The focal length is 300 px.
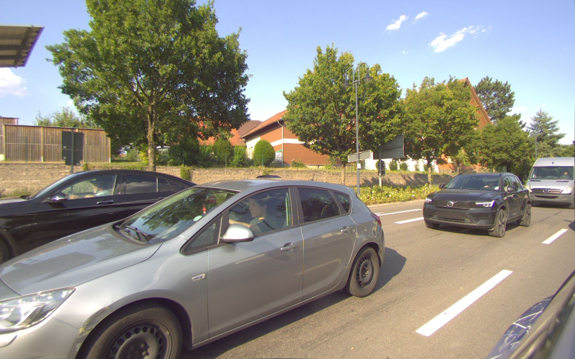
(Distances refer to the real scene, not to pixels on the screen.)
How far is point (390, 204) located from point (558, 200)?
26.1 feet

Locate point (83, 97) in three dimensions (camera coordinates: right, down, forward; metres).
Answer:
(-7.42, -2.82, 11.01)

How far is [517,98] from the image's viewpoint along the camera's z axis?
42.9 m

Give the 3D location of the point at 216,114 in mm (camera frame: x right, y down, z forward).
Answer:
(-2401, -2115, 10560)

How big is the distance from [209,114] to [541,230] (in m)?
10.7

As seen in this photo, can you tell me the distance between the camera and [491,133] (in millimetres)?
27768

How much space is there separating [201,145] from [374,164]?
66.5ft

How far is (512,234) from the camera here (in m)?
7.47

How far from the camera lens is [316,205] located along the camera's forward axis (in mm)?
3919

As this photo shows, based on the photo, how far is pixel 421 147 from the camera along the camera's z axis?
2286 centimetres

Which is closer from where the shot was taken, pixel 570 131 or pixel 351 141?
pixel 351 141

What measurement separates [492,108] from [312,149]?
38100 mm

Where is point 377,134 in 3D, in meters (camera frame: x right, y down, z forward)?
(5.20, -2.24, 16.52)

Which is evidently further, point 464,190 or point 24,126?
point 24,126

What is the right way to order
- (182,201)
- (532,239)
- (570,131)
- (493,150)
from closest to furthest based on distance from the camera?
(182,201), (532,239), (493,150), (570,131)

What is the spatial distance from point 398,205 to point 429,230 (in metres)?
7.27

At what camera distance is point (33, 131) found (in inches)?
830

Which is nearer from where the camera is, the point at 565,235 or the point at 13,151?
the point at 565,235

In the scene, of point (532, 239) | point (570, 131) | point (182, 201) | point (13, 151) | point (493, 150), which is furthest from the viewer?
point (570, 131)

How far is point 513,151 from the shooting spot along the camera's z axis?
27.7 metres

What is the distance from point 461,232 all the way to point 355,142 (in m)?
11.6

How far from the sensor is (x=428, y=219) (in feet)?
27.9

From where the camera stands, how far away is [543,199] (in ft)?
48.7
